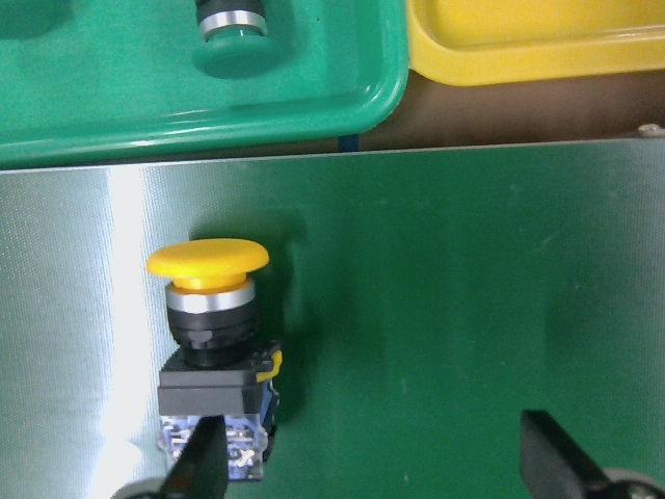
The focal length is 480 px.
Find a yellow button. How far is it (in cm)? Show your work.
Pixel: (204, 265)
Edge pixels: (148, 269), (267, 262)
Size in the image = √((267 − 148)² + (269 − 262)²) = 119 px
True size ≈ 3.9 cm
Distance = focal length × true size ÷ size in the image = 480 × 3.9 ÷ 119 = 15.7 cm
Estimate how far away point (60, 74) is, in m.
0.234
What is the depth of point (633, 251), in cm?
17.6
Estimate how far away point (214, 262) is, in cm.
15.5
